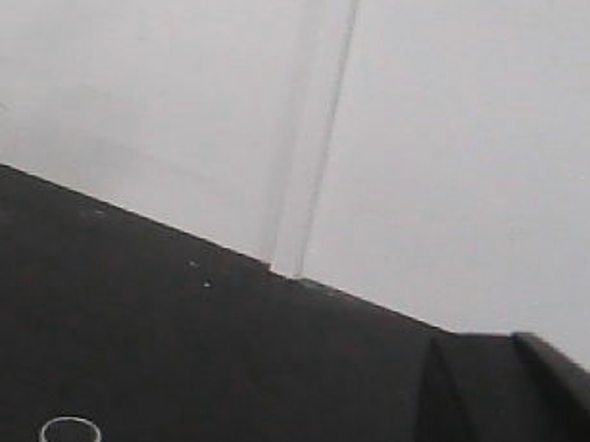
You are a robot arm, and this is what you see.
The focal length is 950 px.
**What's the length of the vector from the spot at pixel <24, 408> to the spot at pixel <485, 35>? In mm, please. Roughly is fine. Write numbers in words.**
Four hundred forty-two millimetres.

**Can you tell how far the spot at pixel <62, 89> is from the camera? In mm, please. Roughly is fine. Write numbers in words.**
Nine hundred thirty-two millimetres.

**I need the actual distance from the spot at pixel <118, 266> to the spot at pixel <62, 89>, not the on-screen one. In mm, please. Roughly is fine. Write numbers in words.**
Two hundred twenty-two millimetres.

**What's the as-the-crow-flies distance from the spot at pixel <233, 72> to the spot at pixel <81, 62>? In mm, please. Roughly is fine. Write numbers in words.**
One hundred sixty-nine millimetres.

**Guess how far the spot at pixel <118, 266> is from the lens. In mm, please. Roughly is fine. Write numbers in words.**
Eight hundred sixteen millimetres.

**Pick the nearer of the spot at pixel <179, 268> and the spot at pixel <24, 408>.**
The spot at pixel <24, 408>.

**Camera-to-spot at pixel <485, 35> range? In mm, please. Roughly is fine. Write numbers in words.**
Seven hundred fifty-five millimetres.

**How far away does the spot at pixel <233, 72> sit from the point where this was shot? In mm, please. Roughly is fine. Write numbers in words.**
Eight hundred fifty millimetres.

